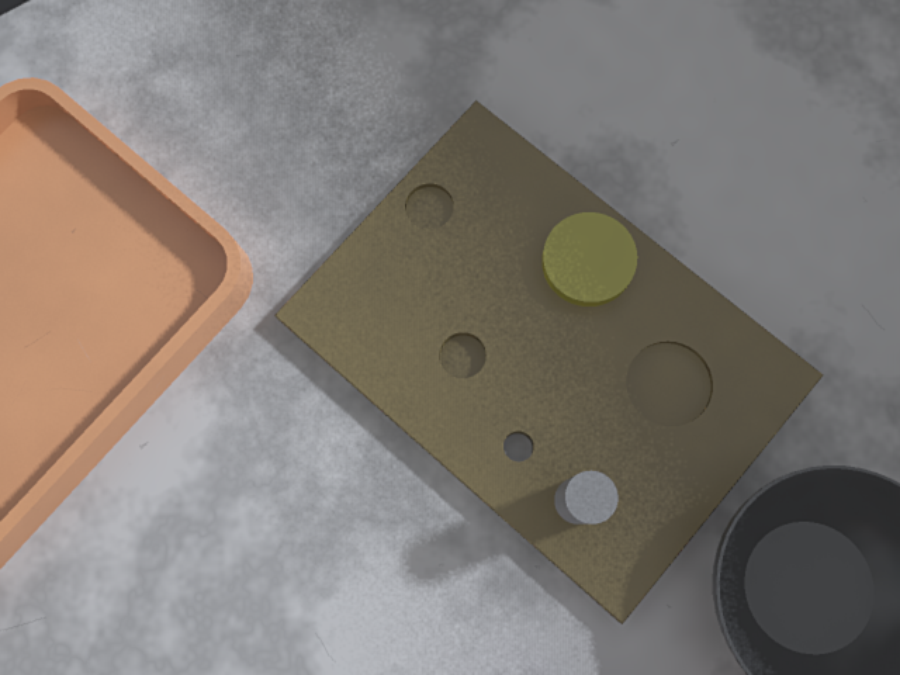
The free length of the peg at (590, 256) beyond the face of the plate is 0.7 cm.
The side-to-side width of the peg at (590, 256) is 3.6 cm.
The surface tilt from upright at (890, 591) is 48°.
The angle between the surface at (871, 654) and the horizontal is 44°.
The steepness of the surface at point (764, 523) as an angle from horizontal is 43°.
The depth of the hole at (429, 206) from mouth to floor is 0.4 cm.
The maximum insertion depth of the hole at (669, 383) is 0.3 cm.
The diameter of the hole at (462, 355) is 1.8 cm.
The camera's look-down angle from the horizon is 78°.
